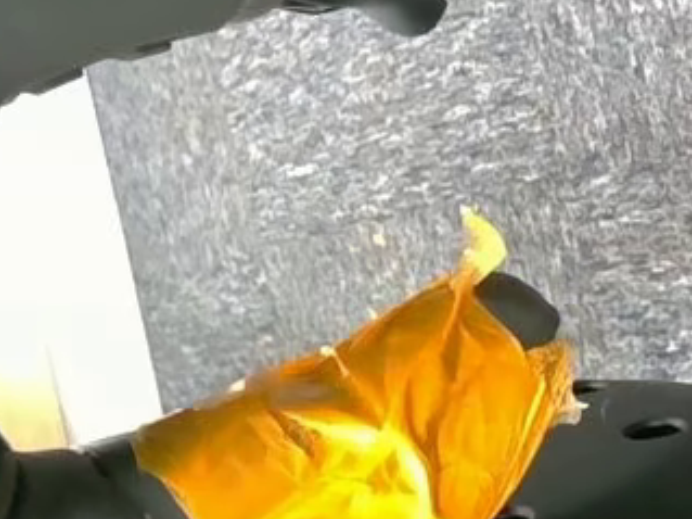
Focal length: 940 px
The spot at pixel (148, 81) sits 133 cm from the camera.
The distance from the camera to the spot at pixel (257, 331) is 124 cm.
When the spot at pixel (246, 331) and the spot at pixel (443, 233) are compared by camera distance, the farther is the spot at pixel (246, 331).
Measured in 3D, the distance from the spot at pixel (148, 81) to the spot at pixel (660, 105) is 80 cm.
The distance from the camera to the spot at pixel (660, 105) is 74 cm.
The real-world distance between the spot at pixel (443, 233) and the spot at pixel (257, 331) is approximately 37 cm.
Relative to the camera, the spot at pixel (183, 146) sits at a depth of 129 cm.
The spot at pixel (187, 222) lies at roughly 132 cm from the camera.
